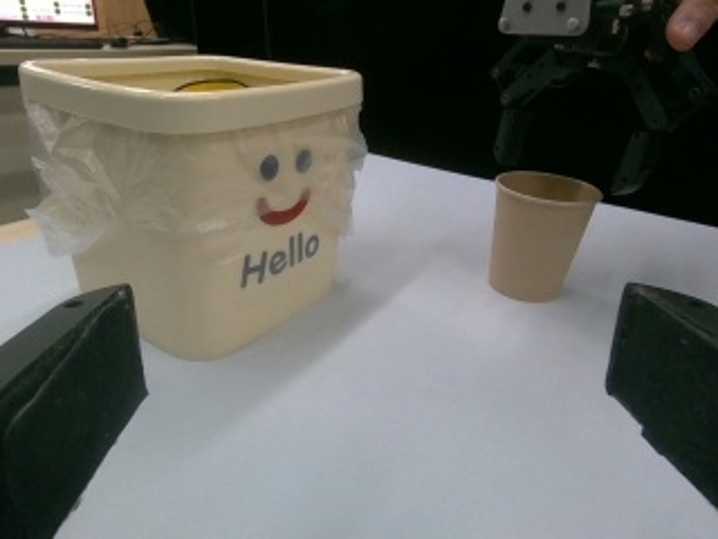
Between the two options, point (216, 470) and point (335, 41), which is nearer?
point (216, 470)

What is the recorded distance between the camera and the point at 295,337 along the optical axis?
0.307 m

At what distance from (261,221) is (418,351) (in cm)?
12.5

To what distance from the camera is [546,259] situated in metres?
0.348

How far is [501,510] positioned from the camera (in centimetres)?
20.8

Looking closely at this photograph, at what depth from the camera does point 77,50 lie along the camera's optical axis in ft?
4.601

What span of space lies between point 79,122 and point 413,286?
0.812 feet

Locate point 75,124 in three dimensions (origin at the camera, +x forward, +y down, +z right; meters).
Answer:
(0.247, -0.077, -0.150)

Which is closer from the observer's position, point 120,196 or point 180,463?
point 180,463

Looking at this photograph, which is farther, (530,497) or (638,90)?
(638,90)

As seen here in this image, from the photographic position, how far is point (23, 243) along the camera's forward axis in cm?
40.0

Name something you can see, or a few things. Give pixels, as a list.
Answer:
- clear plastic liner (75, 192)

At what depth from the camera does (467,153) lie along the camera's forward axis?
39.99 inches

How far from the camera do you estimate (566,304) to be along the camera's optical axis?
0.369m

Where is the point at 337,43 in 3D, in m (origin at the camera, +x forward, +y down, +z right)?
(1.170, -0.544, -0.053)

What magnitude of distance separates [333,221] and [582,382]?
0.180 metres

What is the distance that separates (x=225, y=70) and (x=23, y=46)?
1369mm

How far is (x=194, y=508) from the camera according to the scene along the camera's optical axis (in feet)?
0.637
